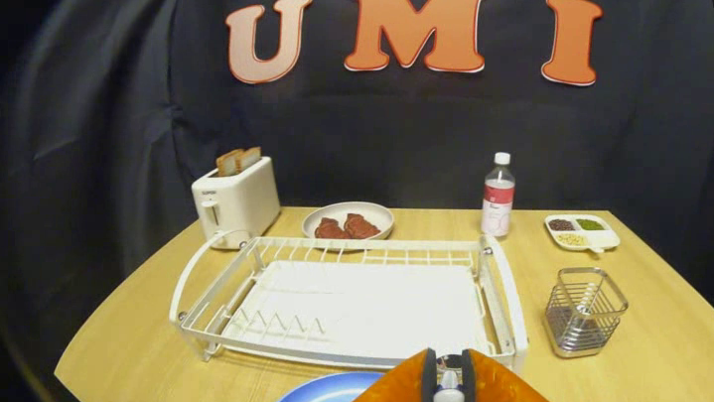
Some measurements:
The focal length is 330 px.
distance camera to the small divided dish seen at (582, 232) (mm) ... 550
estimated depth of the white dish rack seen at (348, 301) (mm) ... 456
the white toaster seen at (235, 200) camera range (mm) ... 589
